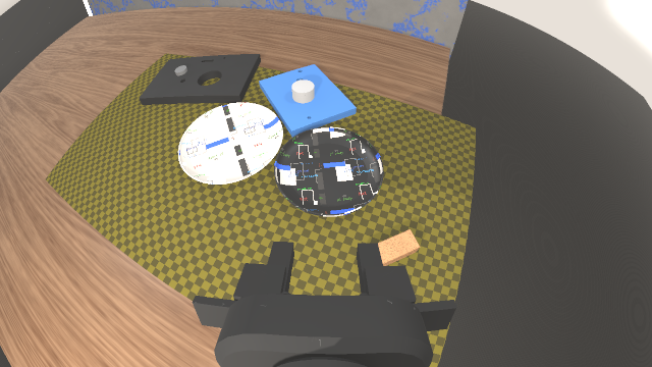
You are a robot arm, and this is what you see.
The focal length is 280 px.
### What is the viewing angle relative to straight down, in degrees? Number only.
34

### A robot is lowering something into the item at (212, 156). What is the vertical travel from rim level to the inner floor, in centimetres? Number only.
0.9

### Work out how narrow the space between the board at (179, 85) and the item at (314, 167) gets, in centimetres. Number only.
13.3

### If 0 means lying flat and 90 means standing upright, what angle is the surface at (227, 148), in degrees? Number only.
0

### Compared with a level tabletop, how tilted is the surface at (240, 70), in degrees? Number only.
0

